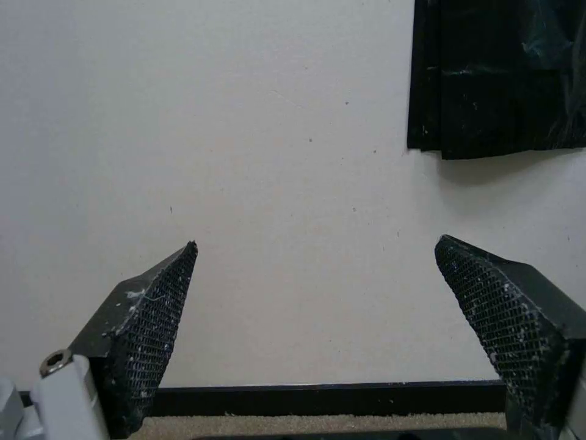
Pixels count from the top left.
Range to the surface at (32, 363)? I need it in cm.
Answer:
64.6 cm
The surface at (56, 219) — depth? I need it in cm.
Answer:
55.2 cm
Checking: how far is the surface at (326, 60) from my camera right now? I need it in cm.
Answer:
45.5 cm
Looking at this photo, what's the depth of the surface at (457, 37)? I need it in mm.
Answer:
421 mm
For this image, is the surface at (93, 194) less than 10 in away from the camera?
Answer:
No
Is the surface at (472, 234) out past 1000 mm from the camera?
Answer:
No
